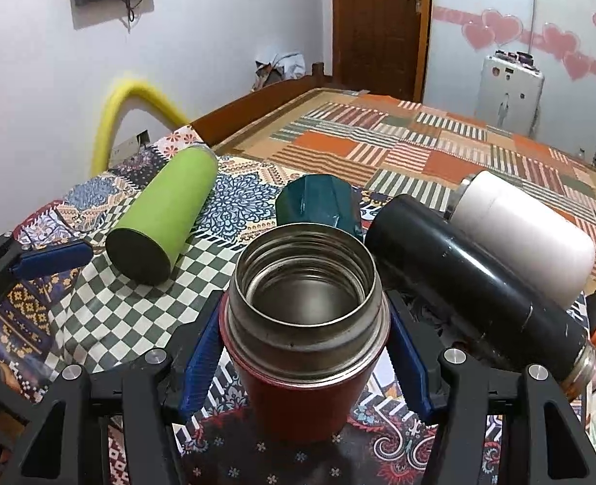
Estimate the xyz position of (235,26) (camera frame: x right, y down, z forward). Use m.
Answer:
(-0.383, -1.278, 1.431)

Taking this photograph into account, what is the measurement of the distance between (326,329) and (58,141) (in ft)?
4.260

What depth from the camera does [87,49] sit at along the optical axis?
0.787 metres

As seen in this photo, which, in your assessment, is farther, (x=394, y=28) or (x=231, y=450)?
(x=394, y=28)

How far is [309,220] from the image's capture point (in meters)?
0.213

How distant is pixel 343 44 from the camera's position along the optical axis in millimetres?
2329

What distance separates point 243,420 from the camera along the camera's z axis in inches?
6.50

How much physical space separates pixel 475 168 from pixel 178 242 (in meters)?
0.829

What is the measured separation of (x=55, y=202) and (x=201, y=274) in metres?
0.444

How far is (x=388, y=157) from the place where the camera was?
792 mm

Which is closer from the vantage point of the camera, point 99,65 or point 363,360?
point 363,360

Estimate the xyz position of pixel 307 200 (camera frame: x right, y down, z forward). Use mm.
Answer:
(7, -31, 225)

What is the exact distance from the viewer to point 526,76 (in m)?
1.064

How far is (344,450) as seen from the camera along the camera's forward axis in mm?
148

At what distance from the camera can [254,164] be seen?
41.9 cm

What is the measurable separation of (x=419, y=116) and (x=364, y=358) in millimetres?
1181

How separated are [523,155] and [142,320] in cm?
118.2

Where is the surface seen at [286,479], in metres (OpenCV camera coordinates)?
(-0.007, 0.138, 0.136)

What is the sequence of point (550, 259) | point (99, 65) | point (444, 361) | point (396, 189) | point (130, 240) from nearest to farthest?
point (444, 361) → point (550, 259) → point (130, 240) → point (396, 189) → point (99, 65)

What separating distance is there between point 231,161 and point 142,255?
23.9 centimetres

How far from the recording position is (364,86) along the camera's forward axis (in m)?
2.518

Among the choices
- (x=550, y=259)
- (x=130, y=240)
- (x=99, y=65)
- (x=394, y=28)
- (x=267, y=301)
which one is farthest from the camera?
(x=394, y=28)

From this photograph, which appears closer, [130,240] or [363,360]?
[363,360]
